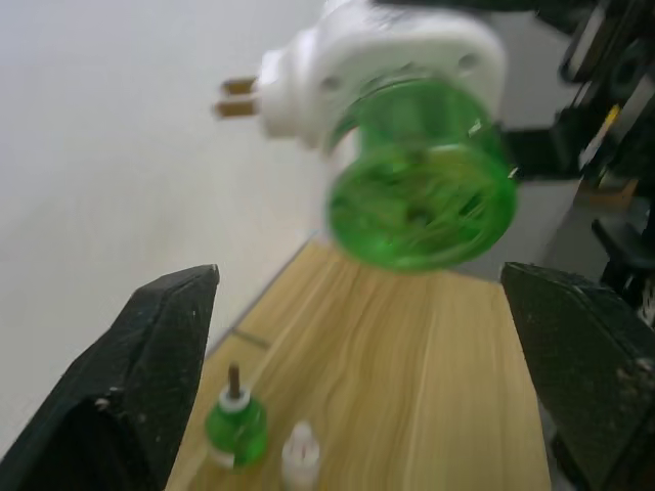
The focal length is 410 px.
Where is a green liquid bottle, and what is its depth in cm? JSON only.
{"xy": [422, 199], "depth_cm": 9.5}
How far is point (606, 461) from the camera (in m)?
0.064
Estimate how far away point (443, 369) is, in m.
0.392
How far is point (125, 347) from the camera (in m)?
0.063
